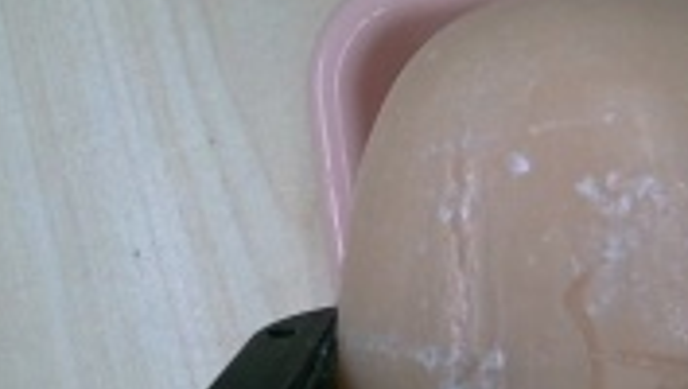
Input: Depth to the pale peach soap bar near (604, 363), please. If it isn't there, say 'n/a'.
Output: Approximately 65 millimetres.
